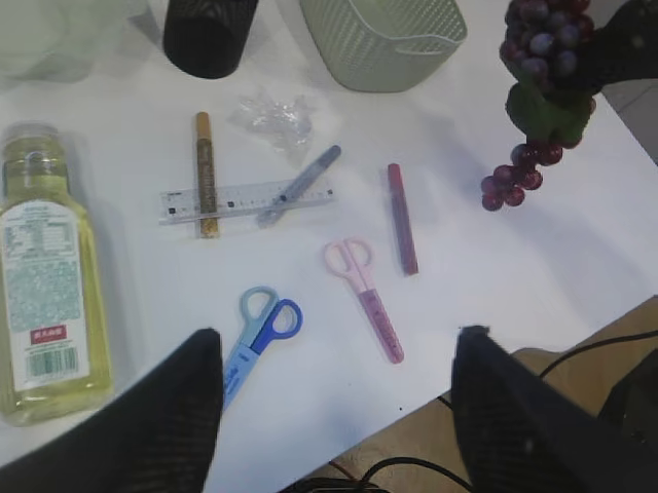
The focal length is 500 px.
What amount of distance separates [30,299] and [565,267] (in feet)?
1.731

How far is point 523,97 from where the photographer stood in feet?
1.361

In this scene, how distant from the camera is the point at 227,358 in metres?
0.383

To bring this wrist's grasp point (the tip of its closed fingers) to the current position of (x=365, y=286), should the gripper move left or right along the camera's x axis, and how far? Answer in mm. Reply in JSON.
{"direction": "right", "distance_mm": 31}

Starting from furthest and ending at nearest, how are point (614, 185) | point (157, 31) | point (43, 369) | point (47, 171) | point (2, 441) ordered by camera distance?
point (614, 185)
point (157, 31)
point (47, 171)
point (2, 441)
point (43, 369)

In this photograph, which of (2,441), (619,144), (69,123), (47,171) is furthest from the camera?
(619,144)

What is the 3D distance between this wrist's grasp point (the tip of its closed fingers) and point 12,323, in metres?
0.251

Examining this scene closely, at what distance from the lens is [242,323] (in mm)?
405

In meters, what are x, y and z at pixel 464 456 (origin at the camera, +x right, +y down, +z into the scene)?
(0.029, 0.050, 0.112)

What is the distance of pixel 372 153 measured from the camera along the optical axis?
552 mm

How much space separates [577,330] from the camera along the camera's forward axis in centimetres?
54.3

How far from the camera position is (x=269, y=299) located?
423mm

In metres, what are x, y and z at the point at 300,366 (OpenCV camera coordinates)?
(-0.023, 0.110, 0.408)

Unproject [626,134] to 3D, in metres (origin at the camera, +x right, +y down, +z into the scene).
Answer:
(0.451, -0.145, 0.775)

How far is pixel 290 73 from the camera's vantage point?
22.20 inches

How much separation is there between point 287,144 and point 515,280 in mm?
281

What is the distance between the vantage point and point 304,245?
46.2 centimetres

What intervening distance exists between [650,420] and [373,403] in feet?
0.916

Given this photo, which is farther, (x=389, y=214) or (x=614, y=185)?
(x=614, y=185)

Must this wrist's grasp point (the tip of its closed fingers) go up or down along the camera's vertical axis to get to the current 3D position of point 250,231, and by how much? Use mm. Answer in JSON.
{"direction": "up", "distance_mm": 30}

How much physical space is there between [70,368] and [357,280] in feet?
0.809

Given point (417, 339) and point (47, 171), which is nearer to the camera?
point (47, 171)

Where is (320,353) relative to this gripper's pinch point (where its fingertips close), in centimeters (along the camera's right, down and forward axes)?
(-1.0, 7.1, 29.8)

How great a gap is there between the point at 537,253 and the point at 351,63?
0.297 m

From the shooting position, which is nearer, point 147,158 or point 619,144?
point 147,158

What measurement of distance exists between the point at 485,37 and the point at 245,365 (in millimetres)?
614

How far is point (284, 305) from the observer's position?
1.387ft
